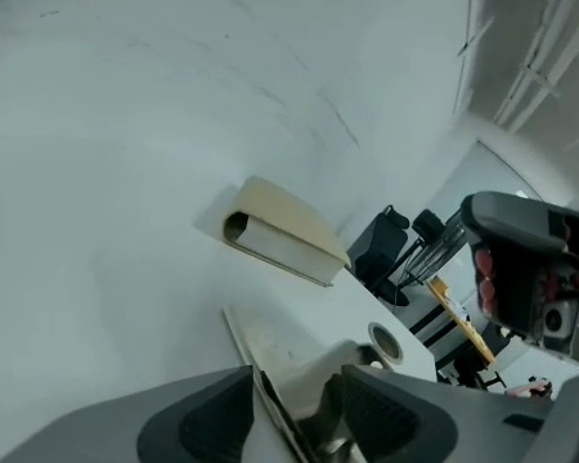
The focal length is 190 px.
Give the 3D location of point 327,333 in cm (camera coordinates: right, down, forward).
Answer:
(3.7, 10.0, 17.0)

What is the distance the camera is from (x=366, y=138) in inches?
31.19

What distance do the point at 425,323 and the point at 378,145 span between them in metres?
1.375

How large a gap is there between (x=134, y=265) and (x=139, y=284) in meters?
0.020

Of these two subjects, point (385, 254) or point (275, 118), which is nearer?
point (275, 118)

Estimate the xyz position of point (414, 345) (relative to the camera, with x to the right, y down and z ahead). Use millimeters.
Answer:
(206, 179, 244)

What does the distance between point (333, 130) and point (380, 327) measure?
628 mm

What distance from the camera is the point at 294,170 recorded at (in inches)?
25.56

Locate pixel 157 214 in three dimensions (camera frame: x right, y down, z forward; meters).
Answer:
(-0.140, -0.023, 0.190)

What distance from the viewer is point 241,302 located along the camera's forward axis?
0.151m

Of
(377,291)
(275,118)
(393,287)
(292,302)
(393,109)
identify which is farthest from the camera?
(393,287)

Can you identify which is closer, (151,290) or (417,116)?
(151,290)

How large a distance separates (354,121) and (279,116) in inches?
13.57

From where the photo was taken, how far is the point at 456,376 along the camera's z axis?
43.76 inches

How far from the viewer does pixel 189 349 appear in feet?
0.315

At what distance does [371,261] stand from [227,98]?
1.524m

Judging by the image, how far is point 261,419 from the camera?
0.076 meters

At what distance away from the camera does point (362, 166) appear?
37.28 inches

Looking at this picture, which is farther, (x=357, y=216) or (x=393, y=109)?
(x=357, y=216)

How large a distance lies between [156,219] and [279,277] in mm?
146

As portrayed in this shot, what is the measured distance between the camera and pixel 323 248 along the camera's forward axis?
0.725 ft

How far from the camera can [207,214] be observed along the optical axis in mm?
248

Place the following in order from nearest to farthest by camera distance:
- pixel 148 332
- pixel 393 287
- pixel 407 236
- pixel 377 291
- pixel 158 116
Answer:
pixel 148 332 → pixel 158 116 → pixel 377 291 → pixel 393 287 → pixel 407 236
